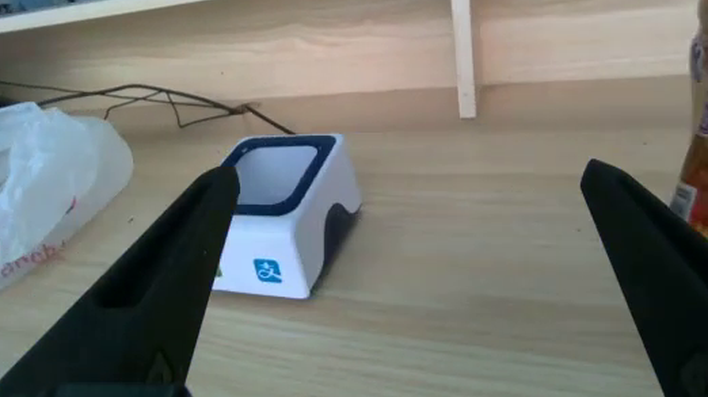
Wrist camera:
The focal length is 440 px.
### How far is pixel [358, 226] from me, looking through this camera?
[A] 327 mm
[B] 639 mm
A

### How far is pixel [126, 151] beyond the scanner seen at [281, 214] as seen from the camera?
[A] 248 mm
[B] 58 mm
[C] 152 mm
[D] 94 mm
A

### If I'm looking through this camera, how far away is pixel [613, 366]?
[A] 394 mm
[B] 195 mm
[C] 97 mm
B

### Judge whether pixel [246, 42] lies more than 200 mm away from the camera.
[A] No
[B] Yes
B

